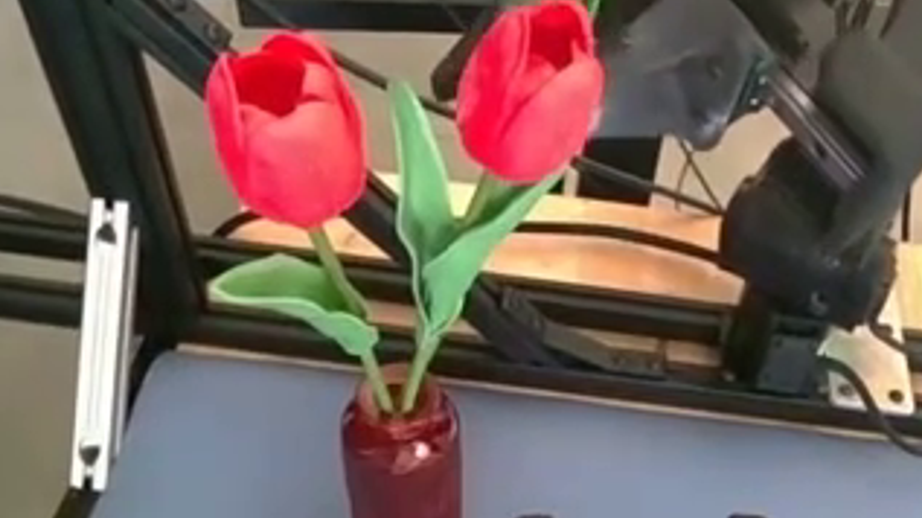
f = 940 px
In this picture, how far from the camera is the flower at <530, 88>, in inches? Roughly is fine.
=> around 10 in
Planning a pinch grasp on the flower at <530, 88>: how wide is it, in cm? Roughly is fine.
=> around 4 cm
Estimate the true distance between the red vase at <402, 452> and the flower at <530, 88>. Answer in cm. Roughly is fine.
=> around 19 cm
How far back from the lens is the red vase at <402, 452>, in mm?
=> around 394 mm
